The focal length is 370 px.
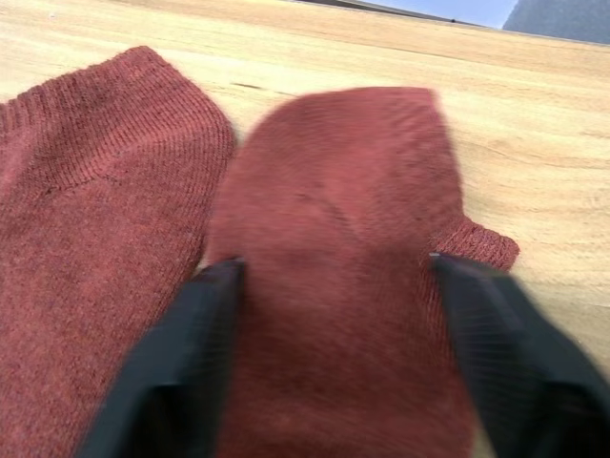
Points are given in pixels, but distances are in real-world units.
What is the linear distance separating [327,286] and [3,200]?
99mm

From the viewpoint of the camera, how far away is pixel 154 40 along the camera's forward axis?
0.16 metres

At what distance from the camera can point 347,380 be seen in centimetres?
8.8

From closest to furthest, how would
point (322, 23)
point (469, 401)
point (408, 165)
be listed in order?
point (469, 401), point (408, 165), point (322, 23)

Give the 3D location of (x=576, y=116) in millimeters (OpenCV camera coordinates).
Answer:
(97, -39, 131)

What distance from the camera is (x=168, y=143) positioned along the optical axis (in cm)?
12.1

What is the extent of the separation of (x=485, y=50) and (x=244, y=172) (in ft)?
0.37

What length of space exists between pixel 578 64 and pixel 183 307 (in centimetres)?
16.8

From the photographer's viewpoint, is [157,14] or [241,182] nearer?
[241,182]

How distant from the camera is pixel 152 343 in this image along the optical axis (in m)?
0.07

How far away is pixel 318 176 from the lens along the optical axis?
0.352 feet

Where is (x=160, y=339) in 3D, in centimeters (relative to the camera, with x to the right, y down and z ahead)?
(-2.6, 2.0, 6.6)

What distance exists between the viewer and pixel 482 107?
0.434 feet

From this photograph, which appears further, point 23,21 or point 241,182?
point 23,21

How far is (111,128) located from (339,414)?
11.5cm

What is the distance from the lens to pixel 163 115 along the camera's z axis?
0.13 metres

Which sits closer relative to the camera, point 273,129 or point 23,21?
point 273,129

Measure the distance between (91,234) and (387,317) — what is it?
0.284ft

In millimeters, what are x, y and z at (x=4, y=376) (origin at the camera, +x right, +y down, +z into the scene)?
(-72, 36, 88)

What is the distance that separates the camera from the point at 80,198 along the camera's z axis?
0.11m

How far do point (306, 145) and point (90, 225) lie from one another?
0.07 meters

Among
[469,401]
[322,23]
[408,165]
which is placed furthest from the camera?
[322,23]

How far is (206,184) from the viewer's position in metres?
0.11
